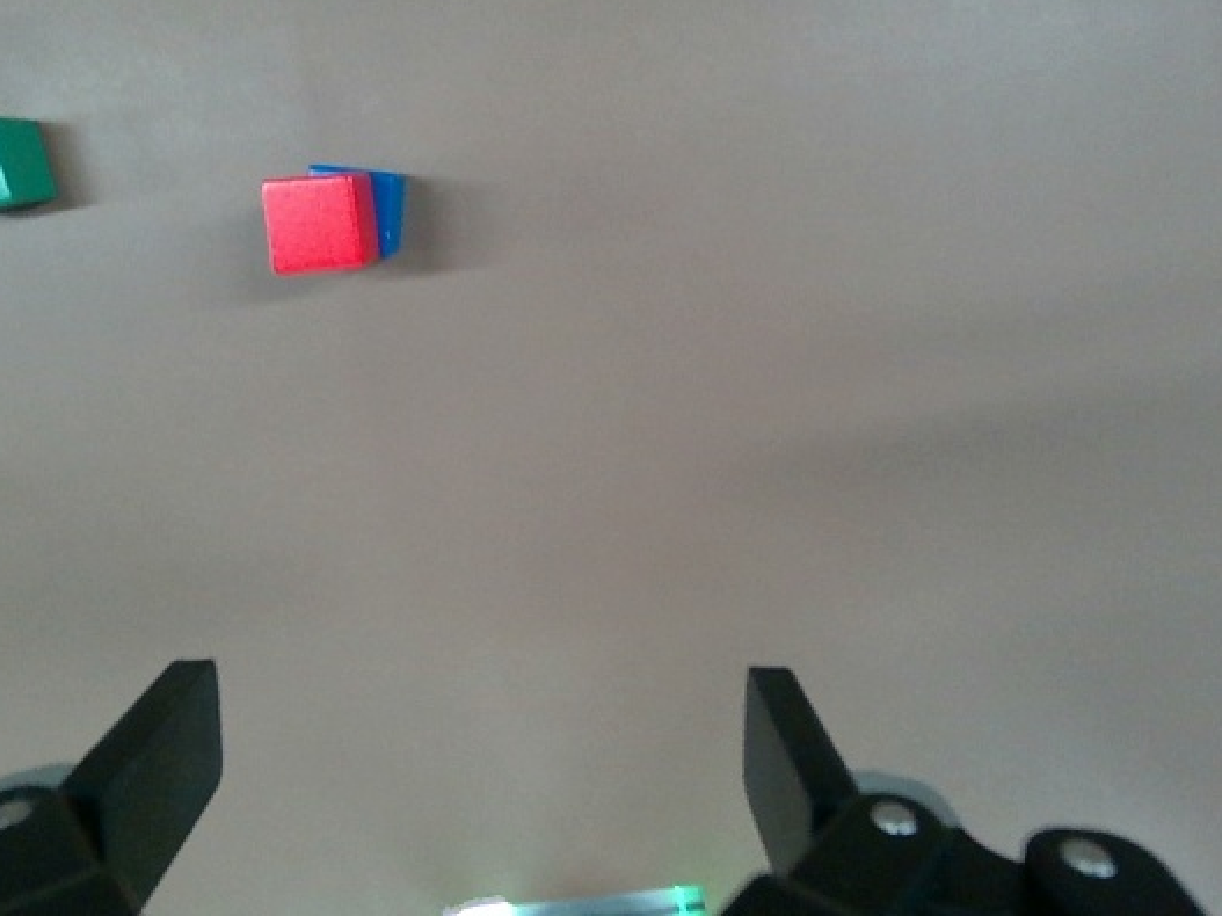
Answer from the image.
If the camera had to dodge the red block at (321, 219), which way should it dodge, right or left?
right
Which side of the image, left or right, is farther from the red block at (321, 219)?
right
